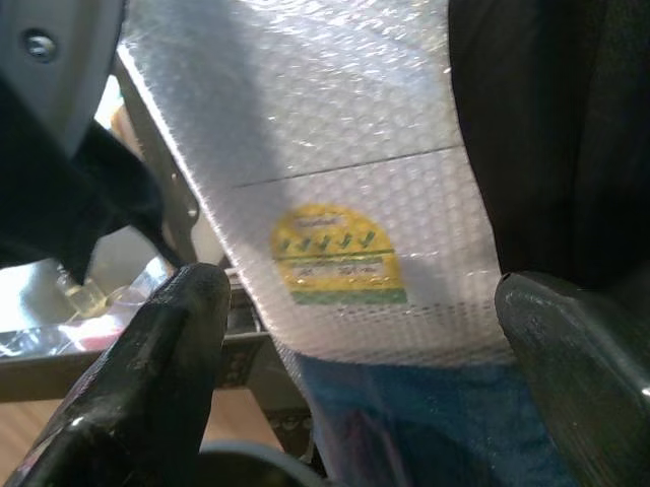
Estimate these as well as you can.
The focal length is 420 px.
How much extra depth does the yellow sticker at pixel (335, 255) have over the surface at (342, 52)? No need to be exact.
Roughly 8 cm.
Please compare the surface at (420, 30) and the surface at (353, 196) and say which is nearer to the camera.
The surface at (420, 30).
Let me check the distance from the yellow sticker at pixel (335, 255) to the surface at (353, 196). No need to be exact.
Roughly 5 cm.
Figure out the depth difference between the surface at (340, 59) and the closer surface at (187, 363)
No need to be exact.
Roughly 11 cm.
Report the depth value at the surface at (317, 182). No need to be exact.
Roughly 23 cm.
